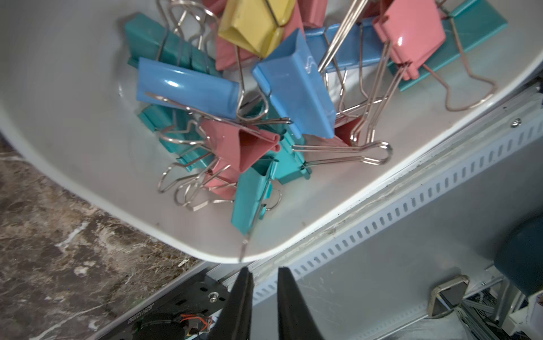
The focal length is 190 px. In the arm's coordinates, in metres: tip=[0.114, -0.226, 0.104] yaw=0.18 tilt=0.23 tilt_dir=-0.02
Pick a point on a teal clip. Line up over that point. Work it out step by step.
Teal clip: at (251, 194)
Spot straight below the gripper: (251, 214)
Gap right in the picture ≈ 0.002 m
Gap up in the picture ≈ 0.014 m
Picture right, in the arm's axes = (cos(yaw), sin(yaw)) = (cos(0.18), sin(0.18)) = (0.984, 0.179)
Picture up, in the arm's axes = (-sin(yaw), cos(yaw)) = (-0.179, 0.984)
Move = gap right · picture right + gap up · picture up = 0.002 · (0.984, 0.179) + 0.014 · (-0.179, 0.984) = (-0.001, 0.014) m
Goal = tip + move = (0.114, -0.226) + (-0.001, 0.014) = (0.113, -0.212) m
Length of the move = √((-0.001)² + 0.014²) = 0.014 m
Lined up before the move (within 0.02 m)? 0.014 < 0.02, so yes
